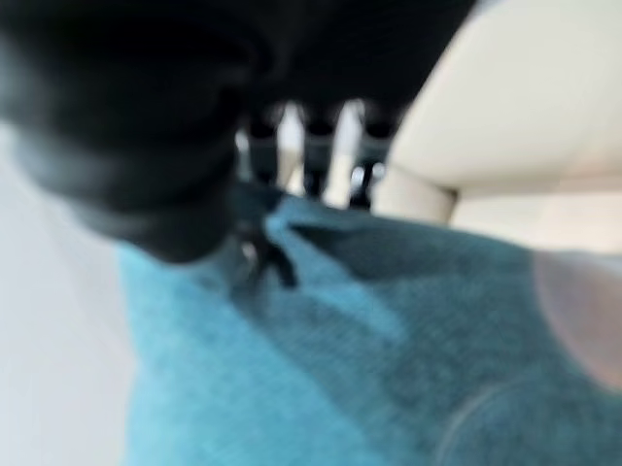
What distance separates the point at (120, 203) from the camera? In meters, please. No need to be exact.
Depth: 0.06 meters.
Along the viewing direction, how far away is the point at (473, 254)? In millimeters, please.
Estimated at 95 millimeters.
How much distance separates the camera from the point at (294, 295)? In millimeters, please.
91 millimeters from the camera.
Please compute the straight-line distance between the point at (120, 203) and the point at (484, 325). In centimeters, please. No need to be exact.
10 centimeters or so.
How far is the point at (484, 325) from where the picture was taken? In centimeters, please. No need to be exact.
Maybe 9 centimeters.
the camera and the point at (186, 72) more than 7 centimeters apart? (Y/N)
N
